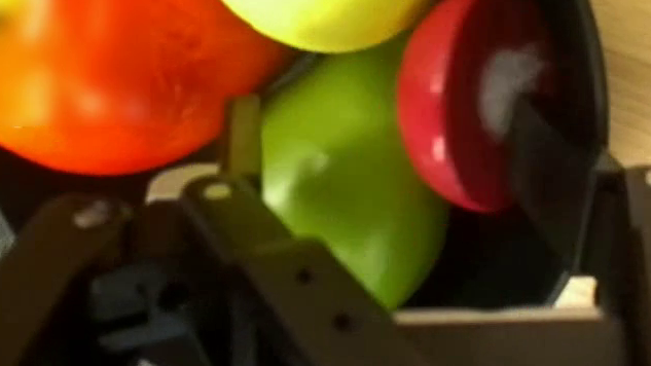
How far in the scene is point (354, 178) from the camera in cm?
18.7

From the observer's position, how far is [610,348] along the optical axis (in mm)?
92

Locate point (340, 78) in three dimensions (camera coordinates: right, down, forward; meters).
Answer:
(0.004, -0.027, 0.192)

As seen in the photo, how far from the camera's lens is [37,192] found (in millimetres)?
232

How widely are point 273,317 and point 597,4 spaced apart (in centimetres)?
13.9

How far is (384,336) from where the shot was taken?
0.083 m

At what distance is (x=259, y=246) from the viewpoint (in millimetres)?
98

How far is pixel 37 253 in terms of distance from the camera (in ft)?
0.339

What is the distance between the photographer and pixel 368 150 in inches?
7.38

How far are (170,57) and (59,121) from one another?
0.029 m

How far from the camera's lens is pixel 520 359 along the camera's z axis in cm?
9.0

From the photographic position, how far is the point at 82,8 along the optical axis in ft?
0.519

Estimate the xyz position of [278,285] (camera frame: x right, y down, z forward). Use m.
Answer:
(-0.006, 0.012, 0.090)

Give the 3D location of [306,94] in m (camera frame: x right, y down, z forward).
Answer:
(-0.005, -0.023, 0.195)
